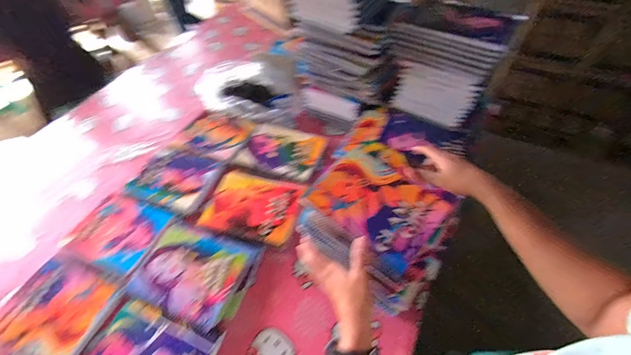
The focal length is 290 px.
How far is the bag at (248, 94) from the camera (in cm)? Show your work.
Edges: (194, 86), (302, 105)
Actual size ≈ 34.2 cm
Size in the image = √((302 - 194)² + (105 - 86)²) = 110 px
Depth = focal length × actual size / size in the image = 290 × 34.2 / 110 = 90.2 cm
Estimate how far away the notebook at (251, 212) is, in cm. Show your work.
Edges: (211, 196), (297, 218)
Actual size ≈ 20.3 cm
Size in the image = √((297 - 211)² + (218 - 196)²) = 89 px
Depth = focal length × actual size / size in the image = 290 × 20.3 / 89 = 66.1 cm
